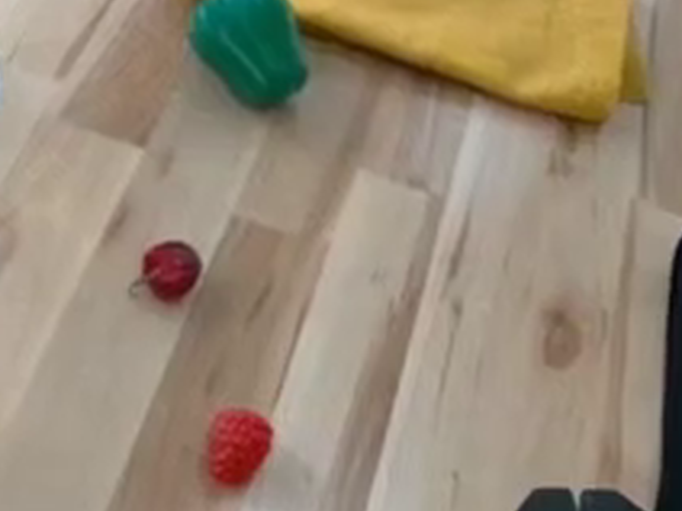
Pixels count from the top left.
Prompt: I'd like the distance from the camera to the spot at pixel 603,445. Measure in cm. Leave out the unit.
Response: 42.8

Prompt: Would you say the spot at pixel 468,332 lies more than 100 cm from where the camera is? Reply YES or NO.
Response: NO.

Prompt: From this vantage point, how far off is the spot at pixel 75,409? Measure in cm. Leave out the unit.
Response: 39.5

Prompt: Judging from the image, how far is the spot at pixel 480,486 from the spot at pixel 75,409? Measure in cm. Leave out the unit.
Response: 15.5

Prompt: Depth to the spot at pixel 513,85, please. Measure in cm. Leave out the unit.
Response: 53.4

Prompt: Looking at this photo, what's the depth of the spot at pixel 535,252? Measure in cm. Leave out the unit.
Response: 48.3

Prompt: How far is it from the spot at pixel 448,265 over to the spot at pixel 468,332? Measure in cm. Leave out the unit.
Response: 3.6

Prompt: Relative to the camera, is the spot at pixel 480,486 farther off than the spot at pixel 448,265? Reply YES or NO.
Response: NO.

